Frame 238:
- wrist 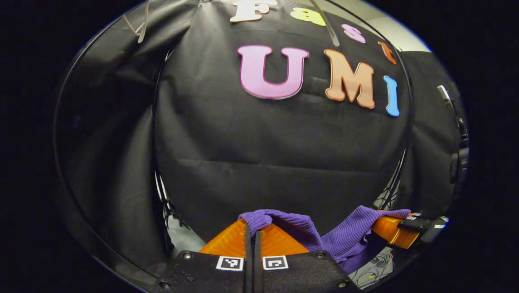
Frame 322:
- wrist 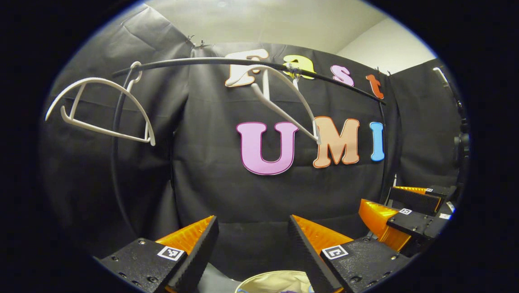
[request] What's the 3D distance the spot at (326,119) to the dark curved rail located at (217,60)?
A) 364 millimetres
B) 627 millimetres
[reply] B
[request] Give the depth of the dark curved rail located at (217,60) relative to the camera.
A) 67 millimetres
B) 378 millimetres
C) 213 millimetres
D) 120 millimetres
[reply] C
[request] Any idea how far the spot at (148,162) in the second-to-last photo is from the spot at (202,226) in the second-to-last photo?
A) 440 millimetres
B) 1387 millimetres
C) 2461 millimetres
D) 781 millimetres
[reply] A
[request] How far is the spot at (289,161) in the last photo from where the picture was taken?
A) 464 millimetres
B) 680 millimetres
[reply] B
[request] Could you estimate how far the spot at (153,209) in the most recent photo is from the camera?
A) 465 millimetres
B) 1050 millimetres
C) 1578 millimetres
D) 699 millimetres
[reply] A
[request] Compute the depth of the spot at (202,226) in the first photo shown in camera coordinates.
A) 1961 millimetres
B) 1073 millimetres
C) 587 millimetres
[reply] C
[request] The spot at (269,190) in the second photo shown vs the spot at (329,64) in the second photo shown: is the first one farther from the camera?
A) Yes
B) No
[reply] B
